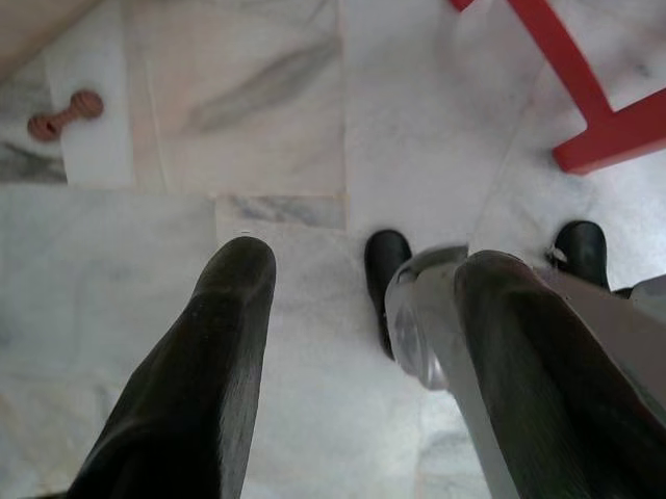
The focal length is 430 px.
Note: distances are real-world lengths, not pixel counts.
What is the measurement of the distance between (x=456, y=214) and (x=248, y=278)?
567mm

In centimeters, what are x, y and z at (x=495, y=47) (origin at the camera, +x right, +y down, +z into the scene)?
(21.9, -28.4, 58.4)

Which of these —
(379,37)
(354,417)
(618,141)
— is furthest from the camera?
(354,417)

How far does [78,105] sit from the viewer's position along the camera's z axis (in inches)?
24.06

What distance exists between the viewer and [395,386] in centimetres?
65.5

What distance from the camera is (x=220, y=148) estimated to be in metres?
0.62

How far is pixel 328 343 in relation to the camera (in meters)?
0.65

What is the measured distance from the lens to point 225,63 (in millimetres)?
611

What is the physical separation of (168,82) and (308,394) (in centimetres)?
51.9

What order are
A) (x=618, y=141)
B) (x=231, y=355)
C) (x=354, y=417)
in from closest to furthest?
(x=231, y=355) < (x=618, y=141) < (x=354, y=417)

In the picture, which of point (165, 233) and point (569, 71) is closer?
point (569, 71)

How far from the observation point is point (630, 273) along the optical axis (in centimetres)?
61.3

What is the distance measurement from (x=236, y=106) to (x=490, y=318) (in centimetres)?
60.8

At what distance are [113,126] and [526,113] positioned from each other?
1.979 ft

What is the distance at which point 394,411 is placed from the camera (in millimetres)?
661

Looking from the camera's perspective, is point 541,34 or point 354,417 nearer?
point 541,34

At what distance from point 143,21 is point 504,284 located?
69.9 centimetres

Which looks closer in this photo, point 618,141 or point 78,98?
point 618,141

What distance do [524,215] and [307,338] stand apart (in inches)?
14.62

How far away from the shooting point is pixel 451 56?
0.59 m

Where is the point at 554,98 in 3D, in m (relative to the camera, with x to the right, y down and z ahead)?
(0.302, -0.215, 0.588)

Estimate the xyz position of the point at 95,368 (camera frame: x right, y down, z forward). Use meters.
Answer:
(-0.397, 0.192, 0.686)

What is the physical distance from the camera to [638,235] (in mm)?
604
